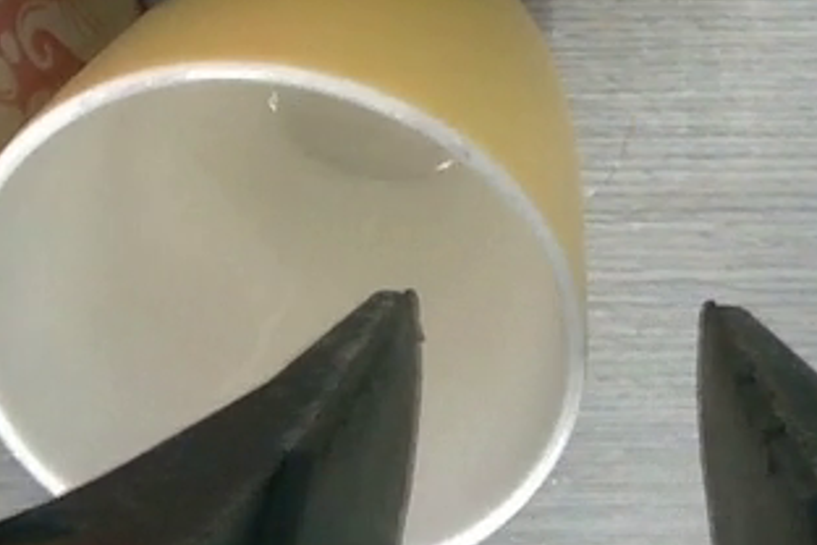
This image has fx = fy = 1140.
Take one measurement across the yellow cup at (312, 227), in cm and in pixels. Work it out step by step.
Real span ≈ 7.0 cm
Edges: (0, 156), (584, 290)
Apparent span = √((584 - 0)² + (290 - 156)²) = 599 px
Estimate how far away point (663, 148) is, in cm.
24.3
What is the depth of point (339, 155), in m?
0.24
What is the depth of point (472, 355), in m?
0.18
